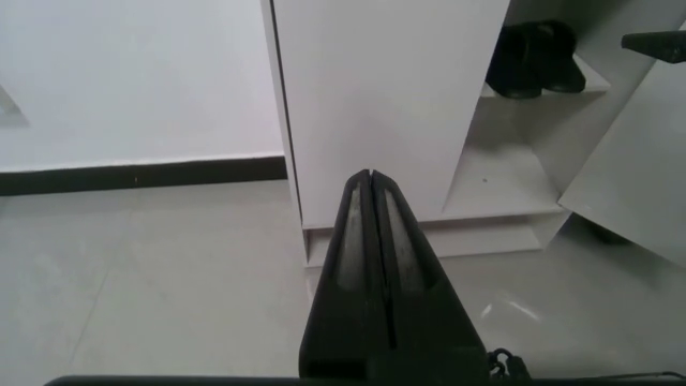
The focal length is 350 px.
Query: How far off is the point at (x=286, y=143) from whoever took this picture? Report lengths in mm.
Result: ~388 mm
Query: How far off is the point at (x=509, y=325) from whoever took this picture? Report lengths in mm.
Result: ~541 mm
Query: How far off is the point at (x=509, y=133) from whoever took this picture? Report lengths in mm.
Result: ~623 mm
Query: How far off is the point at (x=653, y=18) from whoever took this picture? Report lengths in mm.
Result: ~364 mm
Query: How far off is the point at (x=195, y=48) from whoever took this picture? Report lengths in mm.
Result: ~527 mm
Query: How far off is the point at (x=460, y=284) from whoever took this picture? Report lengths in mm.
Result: ~586 mm
